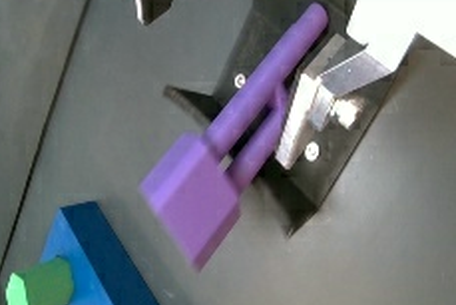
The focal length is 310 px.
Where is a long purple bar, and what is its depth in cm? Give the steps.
Location: (224, 134)
Endpoints: (211, 148), (323, 8)
Span in pixels = sqrt((323 - 211)**2 + (148 - 8)**2) = 179 px
Actual span ~ 10.7 cm
Distance = focal length * actual span / span in pixels = 310 * 10.7 / 179 = 18.5 cm
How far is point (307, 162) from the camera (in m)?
0.246
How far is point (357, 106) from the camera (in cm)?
22.3
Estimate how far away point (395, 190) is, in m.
0.219
